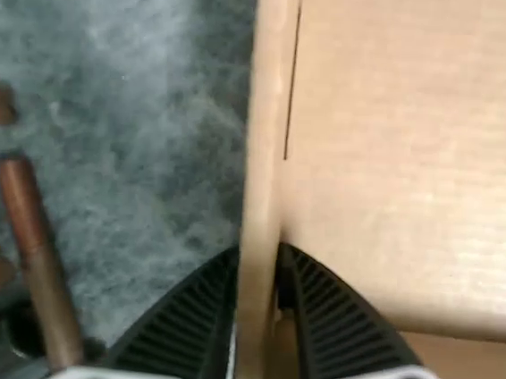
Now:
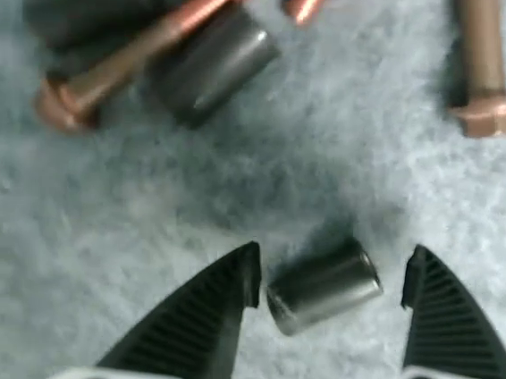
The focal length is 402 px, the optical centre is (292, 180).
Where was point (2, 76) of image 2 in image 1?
out of view
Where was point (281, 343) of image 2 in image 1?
out of view
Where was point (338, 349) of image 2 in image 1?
out of view
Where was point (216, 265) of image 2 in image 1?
on the gripper
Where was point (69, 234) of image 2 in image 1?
out of view
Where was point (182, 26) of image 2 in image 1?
out of view
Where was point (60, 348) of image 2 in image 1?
out of view
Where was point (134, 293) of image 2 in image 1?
out of view
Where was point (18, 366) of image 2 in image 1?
out of view
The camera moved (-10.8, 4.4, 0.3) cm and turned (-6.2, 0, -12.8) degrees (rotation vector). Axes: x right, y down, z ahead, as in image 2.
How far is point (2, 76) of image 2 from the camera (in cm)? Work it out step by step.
Same point in image 1: out of view, so can't triangulate
Estimated depth: about 12.3 cm
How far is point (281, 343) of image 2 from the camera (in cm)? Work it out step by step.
Same point in image 1: out of view, so can't triangulate
Estimated depth: about 14.0 cm
